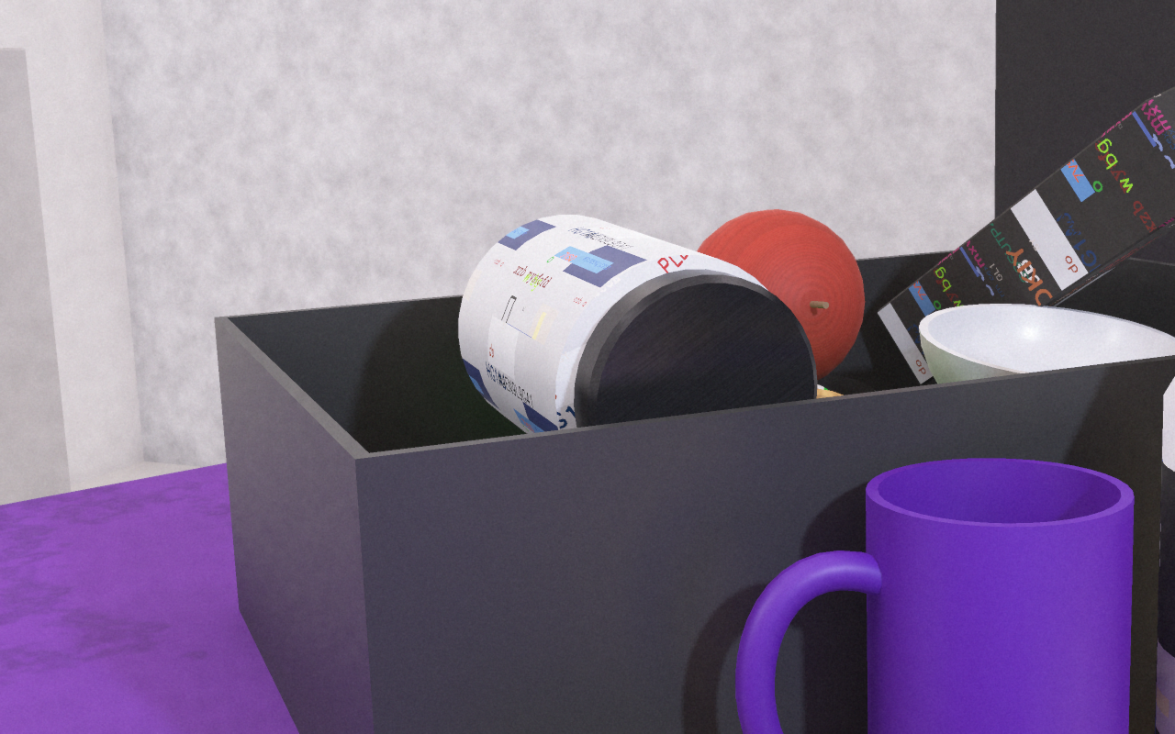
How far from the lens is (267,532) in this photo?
553 mm

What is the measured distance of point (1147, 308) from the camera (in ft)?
2.24

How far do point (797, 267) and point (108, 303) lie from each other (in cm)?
364.9

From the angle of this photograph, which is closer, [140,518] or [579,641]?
[579,641]

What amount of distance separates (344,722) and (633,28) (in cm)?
296.6

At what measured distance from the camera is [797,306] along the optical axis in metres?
0.59

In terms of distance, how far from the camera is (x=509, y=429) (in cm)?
67.9

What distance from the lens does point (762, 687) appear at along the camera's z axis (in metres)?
0.41

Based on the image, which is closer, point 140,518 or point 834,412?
point 834,412

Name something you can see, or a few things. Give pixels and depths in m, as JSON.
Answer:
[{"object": "jar", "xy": [622, 329], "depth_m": 0.438}]

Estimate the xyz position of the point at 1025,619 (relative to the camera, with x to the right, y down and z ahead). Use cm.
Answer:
(10.4, 6.0, 38.4)

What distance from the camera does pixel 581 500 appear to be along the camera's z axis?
0.42 m

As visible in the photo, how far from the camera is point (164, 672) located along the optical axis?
0.59 m

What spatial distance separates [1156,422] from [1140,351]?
127 millimetres

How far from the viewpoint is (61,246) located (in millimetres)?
3865

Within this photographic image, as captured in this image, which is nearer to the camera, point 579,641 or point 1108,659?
point 1108,659

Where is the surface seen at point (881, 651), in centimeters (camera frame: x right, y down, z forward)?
(7.4, 7.2, 41.0)

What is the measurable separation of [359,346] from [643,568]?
0.26 m
